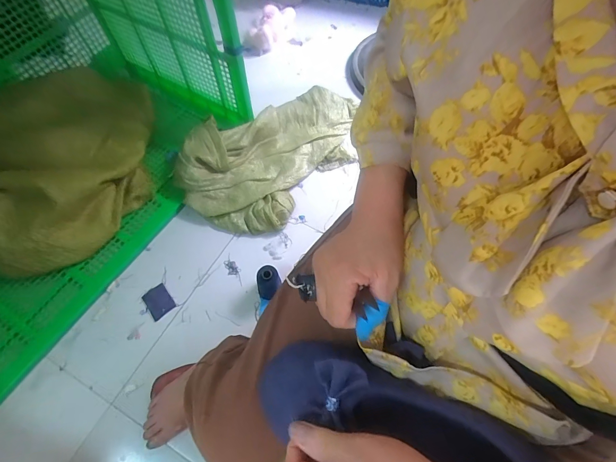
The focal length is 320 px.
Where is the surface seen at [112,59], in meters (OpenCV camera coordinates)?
(-0.653, -0.572, 1.073)

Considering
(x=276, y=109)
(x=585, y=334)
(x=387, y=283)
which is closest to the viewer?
(x=585, y=334)

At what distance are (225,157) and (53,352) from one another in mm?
647

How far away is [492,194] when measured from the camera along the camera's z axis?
198mm

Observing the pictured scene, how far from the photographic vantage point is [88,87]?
0.946 metres

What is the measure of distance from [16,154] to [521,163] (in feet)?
3.287

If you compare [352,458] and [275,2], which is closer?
[352,458]

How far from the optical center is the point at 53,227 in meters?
0.771

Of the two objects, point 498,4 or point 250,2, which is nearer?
point 498,4

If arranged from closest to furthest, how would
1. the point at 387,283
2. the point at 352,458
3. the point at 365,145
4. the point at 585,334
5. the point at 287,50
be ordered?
the point at 585,334 < the point at 352,458 < the point at 387,283 < the point at 365,145 < the point at 287,50

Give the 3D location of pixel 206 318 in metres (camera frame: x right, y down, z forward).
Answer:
(-0.255, 0.220, 0.806)

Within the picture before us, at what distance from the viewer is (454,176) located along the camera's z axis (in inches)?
8.10

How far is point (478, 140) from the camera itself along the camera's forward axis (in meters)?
0.194

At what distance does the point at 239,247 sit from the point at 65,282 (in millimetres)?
446

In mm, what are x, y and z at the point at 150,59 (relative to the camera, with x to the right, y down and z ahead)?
(-513, -560, 1048)

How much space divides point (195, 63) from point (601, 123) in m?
1.021

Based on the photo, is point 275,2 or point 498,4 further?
point 275,2

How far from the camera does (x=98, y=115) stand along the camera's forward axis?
96.8cm

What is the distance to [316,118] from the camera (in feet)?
3.540

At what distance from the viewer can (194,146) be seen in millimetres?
901

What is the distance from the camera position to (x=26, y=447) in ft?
2.244

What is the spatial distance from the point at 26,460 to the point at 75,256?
44.2 cm

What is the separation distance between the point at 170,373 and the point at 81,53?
98.8 cm
